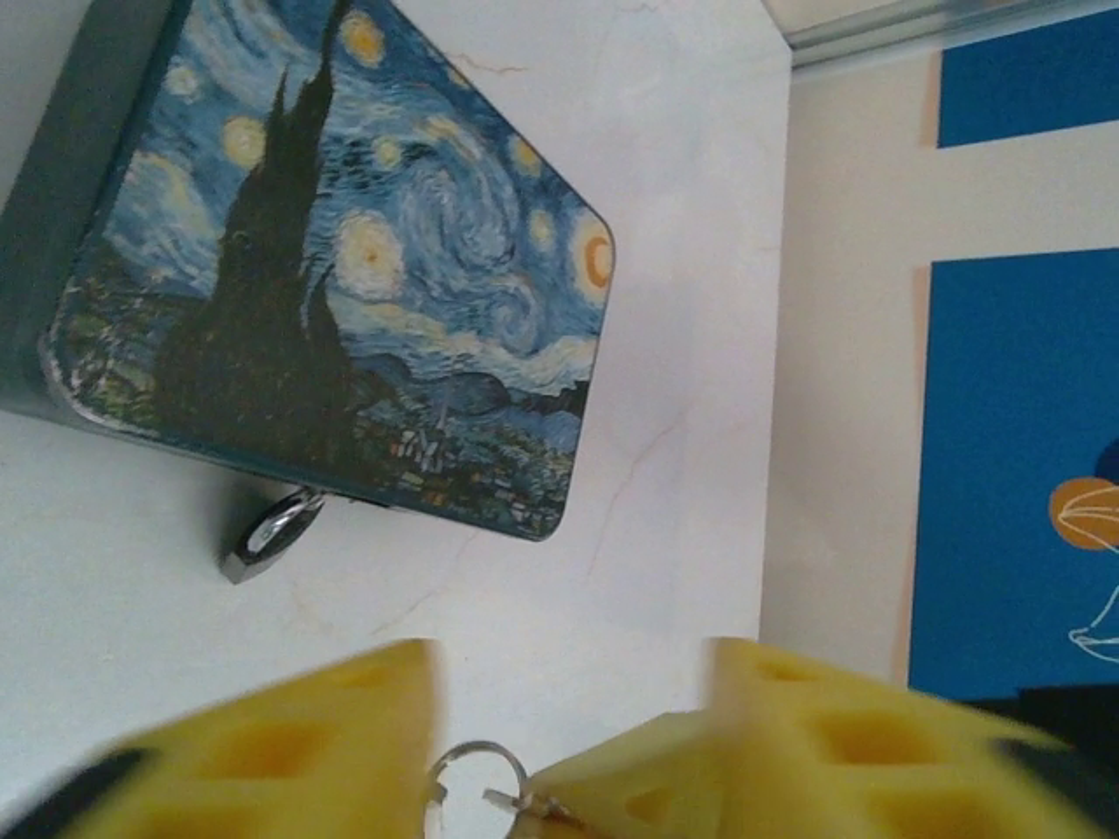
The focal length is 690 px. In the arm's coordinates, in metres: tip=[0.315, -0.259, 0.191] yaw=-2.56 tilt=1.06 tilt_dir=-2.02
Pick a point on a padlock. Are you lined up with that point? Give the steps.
Padlock: pixel (271, 533)
Where the gripper would land if it went straight down: (62, 544)
Gap right in the picture ≈ 0.039 m
Gap up in the picture ≈ 0.001 m
Picture right, in the arm's axes = (cos(yaw), sin(yaw)) = (cos(-2.56), sin(-2.56)) = (-0.836, -0.549)
Picture up, in the arm's axes = (-sin(yaw), cos(yaw)) = (0.549, -0.836)
Move = gap right * picture right + gap up * picture up = 0.039 * (-0.836, -0.549) + 0.001 * (0.549, -0.836) = (-0.032, -0.022) m
Goal = tip + move = (0.315, -0.259) + (-0.032, -0.022) = (0.283, -0.281) m
Length of the move = sqrt((-0.032)^2 + (-0.022)^2) = 0.039 m
Lined up (within 0.02 m)? 0.039 >= 0.02, so no
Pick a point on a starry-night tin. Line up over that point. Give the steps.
Starry-night tin: pixel (333, 263)
Where the gripper would land if it went straight down: (62, 544)
Gap right in the picture ≈ 0.033 m
Gap up in the picture ≈ 0.073 m
Picture right, in the arm's axes = (cos(yaw), sin(yaw)) = (cos(-2.56), sin(-2.56)) = (-0.836, -0.549)
Picture up, in the arm's axes = (-sin(yaw), cos(yaw)) = (0.549, -0.836)
Move = gap right * picture right + gap up * picture up = 0.033 * (-0.836, -0.549) + 0.073 * (0.549, -0.836) = (0.012, -0.079) m
Goal = tip + move = (0.315, -0.259) + (0.012, -0.079) = (0.327, -0.338) m
Length of the move = sqrt(0.012^2 + (-0.079)^2) = 0.080 m
Lined up before moving (within 0.02 m)? 0.080 >= 0.02, so no
